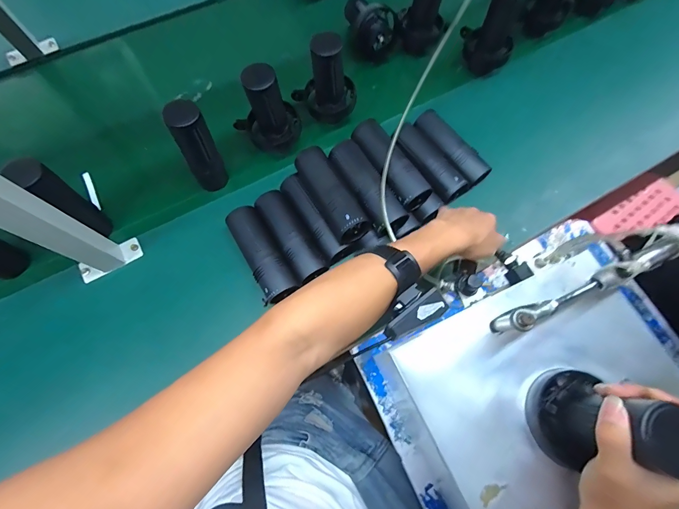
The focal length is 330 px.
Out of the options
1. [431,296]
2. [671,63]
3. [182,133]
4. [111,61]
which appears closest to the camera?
[431,296]

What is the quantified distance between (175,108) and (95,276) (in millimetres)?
312

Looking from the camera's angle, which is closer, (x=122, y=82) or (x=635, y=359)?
(x=635, y=359)

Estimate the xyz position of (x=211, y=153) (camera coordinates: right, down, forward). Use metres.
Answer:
(-0.215, -0.169, 0.558)

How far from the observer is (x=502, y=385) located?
38.3cm

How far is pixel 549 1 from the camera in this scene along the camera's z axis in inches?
28.92

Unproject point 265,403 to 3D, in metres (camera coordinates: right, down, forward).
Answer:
(-0.054, 0.109, 0.243)

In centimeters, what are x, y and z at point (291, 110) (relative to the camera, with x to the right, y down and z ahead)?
(-9.1, -27.4, 63.3)

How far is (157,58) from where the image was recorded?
1310 mm

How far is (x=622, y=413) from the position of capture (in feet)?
0.890

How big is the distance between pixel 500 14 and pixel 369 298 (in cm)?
63.5

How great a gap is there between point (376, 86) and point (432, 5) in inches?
7.56

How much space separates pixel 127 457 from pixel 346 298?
0.625 feet

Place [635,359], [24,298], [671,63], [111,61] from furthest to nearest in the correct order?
[111,61]
[671,63]
[24,298]
[635,359]

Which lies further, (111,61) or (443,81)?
(111,61)

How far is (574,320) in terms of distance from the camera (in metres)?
0.407

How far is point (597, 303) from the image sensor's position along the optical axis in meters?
0.413

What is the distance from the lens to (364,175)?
1.680ft

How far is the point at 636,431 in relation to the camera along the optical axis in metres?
0.260

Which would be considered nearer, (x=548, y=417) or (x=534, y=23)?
(x=548, y=417)

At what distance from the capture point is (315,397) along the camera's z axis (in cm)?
54.9

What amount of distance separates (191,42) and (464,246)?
4.852 feet

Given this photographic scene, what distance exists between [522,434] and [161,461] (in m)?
0.359
